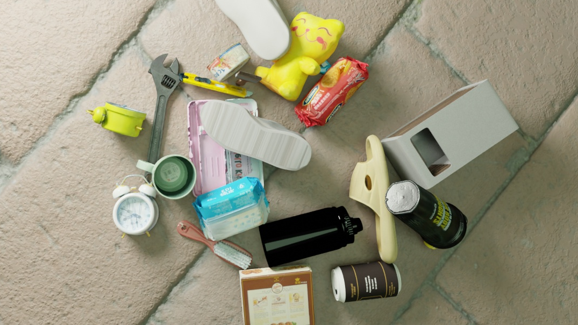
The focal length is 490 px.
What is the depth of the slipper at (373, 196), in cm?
100.1
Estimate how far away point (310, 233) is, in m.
0.954
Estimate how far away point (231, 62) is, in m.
0.989
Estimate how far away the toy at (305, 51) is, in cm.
101.7
